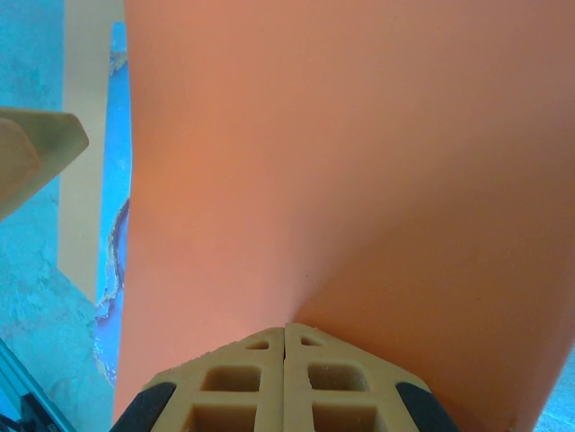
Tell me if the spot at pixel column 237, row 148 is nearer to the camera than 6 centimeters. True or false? false
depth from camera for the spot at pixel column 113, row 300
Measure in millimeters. ~144 millimeters
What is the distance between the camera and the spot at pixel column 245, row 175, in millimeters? ~100 millimeters
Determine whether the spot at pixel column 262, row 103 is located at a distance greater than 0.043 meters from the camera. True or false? true
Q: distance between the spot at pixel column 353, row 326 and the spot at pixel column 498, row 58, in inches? ~2.5 inches
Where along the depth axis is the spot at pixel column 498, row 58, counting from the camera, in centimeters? ~6.4 centimeters
